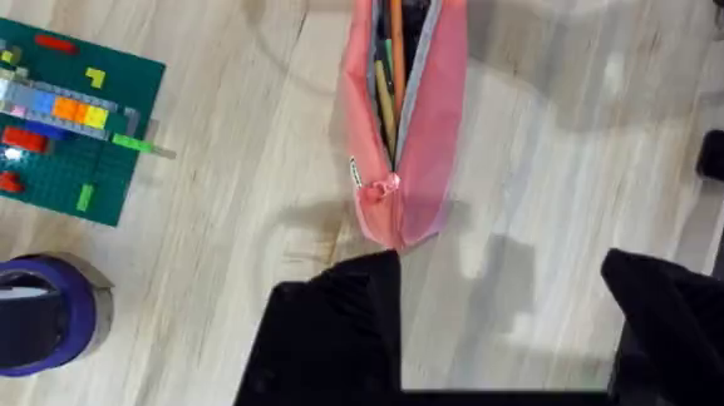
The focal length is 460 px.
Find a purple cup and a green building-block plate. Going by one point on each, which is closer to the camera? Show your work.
Purple cup: pixel (44, 315), depth ≈ 34.5 cm
Green building-block plate: pixel (123, 85), depth ≈ 42.9 cm
Comparison: 34.5 < 42.9
Closer to the camera: purple cup
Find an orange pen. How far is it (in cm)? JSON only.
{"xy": [395, 39], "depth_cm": 38.2}
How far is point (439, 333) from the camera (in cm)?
43.5
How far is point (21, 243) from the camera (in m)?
0.425
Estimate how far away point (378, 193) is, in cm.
34.8
